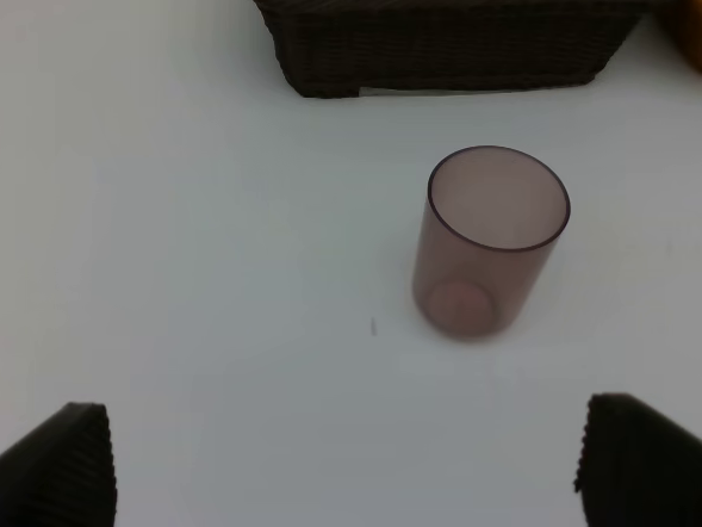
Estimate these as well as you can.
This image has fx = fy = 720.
Operator: Which edge of the mauve cup, left or right as the camera sees it, should a person grab to hold it at the end nearest the gripper?
a) right
b) left
Robot: b
Operator: Dragging the dark brown basket near (528, 32) to the right in the image: away from the centre or toward the centre?
a) away from the centre
b) toward the centre
Robot: a
Operator: If this photo were printed mirror-reversed across a two-page spread, which page would the mauve cup be on, left or right?
a) left
b) right
Robot: a
